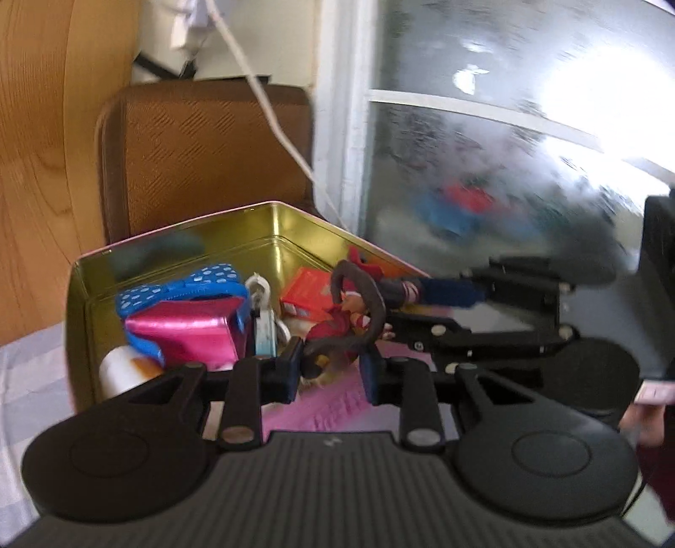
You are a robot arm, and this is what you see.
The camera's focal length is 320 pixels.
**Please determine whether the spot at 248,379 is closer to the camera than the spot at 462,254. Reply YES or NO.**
YES

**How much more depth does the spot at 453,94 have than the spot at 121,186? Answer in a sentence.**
The additional distance from the camera to the spot at 453,94, beyond the spot at 121,186, is 9.8 centimeters.

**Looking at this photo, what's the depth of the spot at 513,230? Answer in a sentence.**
From where the picture was taken, the spot at 513,230 is about 43.6 centimeters away.

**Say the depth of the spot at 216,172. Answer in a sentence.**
The spot at 216,172 appears at a camera distance of 41.4 centimeters.

